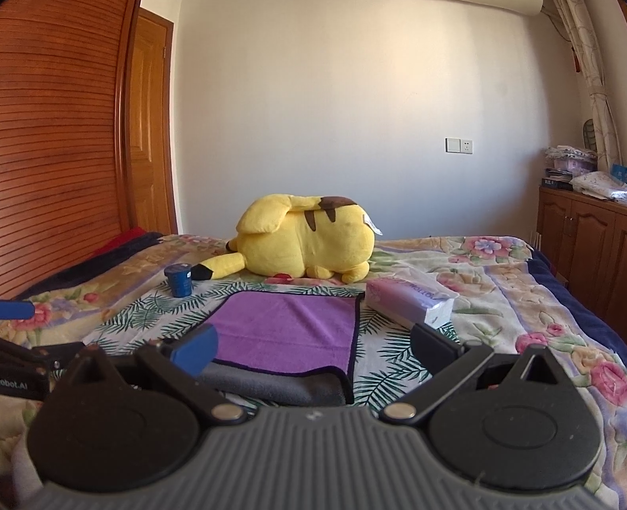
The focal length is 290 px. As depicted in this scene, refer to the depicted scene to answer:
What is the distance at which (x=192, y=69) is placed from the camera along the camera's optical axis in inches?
65.74

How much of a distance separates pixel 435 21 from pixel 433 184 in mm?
1079

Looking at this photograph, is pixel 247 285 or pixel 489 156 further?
pixel 489 156

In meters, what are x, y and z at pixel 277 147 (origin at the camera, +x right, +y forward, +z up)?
(-0.222, 1.740, 0.665)

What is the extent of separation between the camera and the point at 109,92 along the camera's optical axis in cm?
77.3

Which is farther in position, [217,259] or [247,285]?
[217,259]

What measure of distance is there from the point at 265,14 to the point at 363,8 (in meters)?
0.645

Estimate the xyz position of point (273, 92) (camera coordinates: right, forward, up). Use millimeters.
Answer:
(-252, 1632, 1018)

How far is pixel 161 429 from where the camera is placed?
46 millimetres

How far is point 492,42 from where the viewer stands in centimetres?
121.5

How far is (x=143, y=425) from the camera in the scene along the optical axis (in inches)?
1.80

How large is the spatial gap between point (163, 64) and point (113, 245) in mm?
1589

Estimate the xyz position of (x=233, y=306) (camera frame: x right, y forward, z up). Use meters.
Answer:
(-0.165, 0.584, -0.106)

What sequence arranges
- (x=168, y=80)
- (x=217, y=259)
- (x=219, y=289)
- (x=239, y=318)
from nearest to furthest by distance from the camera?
(x=239, y=318), (x=219, y=289), (x=217, y=259), (x=168, y=80)

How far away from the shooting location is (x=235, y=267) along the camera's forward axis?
0.772 meters

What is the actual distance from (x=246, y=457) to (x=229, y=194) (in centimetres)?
199.6

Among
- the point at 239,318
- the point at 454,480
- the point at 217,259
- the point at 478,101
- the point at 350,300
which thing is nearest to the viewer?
the point at 454,480

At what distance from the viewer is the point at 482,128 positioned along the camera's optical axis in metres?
1.429

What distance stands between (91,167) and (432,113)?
1707mm

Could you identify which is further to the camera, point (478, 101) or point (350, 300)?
point (478, 101)

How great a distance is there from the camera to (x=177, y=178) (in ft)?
6.391

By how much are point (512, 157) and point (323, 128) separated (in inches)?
46.81

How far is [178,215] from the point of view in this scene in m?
2.012
